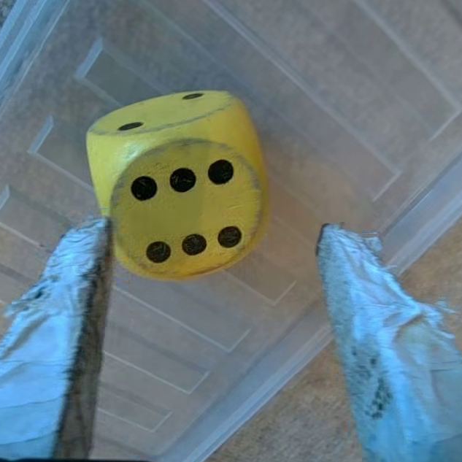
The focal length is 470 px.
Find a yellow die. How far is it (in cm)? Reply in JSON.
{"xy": [173, 147], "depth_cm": 13.1}
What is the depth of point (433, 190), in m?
0.214
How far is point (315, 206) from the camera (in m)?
0.210
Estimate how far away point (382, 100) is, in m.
0.191
